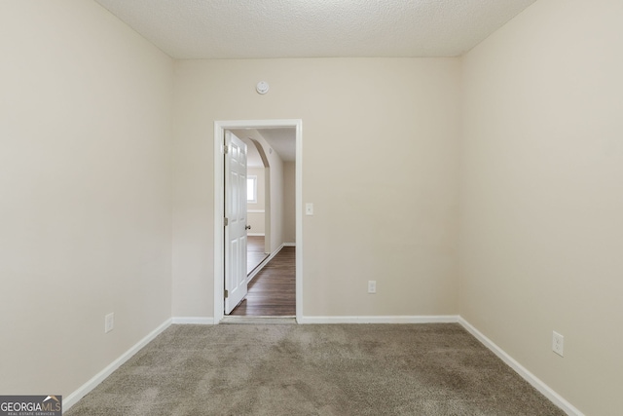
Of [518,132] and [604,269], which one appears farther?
[518,132]

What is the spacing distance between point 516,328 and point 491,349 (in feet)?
1.21

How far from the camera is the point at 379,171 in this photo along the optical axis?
2801mm

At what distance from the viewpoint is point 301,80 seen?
2.79 m

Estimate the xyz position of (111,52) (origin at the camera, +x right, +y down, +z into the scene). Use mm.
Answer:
(-1479, -1152, 2041)

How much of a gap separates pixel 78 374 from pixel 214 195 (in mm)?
1673

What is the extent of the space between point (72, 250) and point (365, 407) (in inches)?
80.2

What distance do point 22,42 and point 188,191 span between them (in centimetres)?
158

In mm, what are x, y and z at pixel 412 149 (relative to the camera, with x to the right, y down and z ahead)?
(1020, -591, 2795)

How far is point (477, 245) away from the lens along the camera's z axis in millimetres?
2537

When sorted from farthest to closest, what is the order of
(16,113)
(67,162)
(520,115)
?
(520,115) → (67,162) → (16,113)

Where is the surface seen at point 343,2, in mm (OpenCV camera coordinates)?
(223, -1448, 1946)

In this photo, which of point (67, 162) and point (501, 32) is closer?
point (67, 162)

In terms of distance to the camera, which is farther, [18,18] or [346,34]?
[346,34]

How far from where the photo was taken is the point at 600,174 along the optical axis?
1.50 metres

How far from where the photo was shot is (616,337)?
4.64 feet

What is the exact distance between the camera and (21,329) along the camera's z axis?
1435 millimetres

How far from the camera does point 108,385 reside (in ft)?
6.17

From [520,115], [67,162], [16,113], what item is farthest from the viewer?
[520,115]

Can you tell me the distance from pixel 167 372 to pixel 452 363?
2122mm

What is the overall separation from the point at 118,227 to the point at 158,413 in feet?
4.22

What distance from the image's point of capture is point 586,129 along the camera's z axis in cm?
157

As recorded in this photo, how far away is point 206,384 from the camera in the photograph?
187 cm
